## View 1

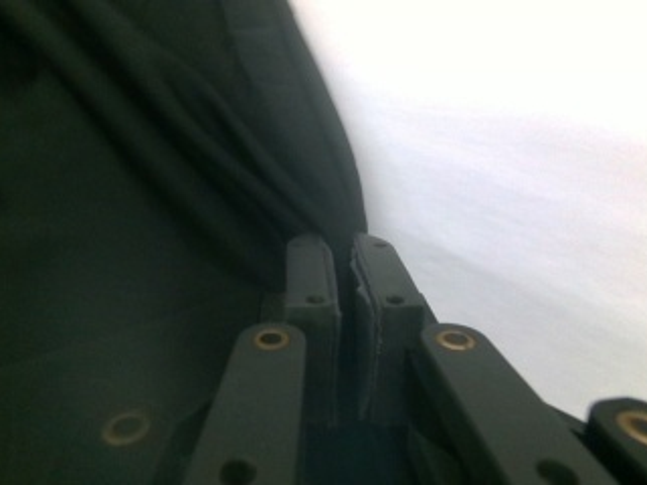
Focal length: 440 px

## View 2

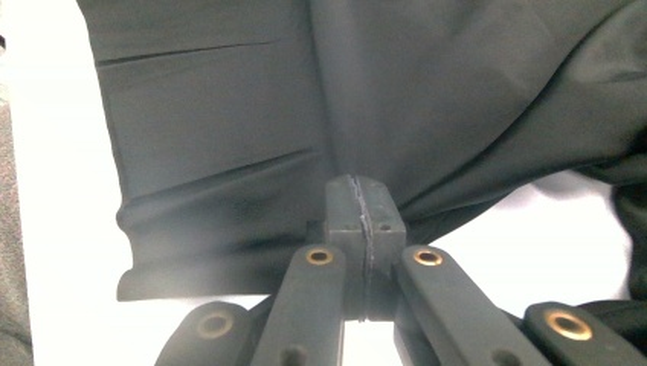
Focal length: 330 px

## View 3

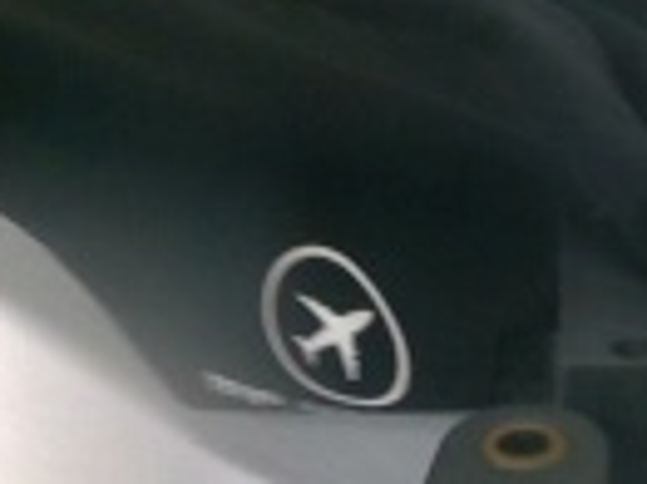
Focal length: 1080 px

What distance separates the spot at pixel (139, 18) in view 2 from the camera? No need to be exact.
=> About 18 cm.
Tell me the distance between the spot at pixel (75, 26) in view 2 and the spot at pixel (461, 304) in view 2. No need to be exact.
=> I'd say 22 cm.
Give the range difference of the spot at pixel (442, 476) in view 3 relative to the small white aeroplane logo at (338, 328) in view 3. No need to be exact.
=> Approximately -6 cm.
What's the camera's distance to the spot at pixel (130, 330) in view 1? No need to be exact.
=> Looks like 14 cm.
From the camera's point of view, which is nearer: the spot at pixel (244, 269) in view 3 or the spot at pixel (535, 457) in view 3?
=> Looks like the spot at pixel (535, 457) in view 3.
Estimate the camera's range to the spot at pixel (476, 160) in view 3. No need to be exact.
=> The depth is 11 cm.
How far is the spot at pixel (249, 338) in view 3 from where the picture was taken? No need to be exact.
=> Somewhere near 14 cm.
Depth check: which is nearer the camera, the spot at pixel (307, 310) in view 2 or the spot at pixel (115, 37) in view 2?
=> Going with the spot at pixel (307, 310) in view 2.
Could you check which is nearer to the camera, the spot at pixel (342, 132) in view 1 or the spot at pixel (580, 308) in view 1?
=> The closer one is the spot at pixel (580, 308) in view 1.
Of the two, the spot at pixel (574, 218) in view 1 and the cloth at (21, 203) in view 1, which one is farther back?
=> The cloth at (21, 203) in view 1 is further away.
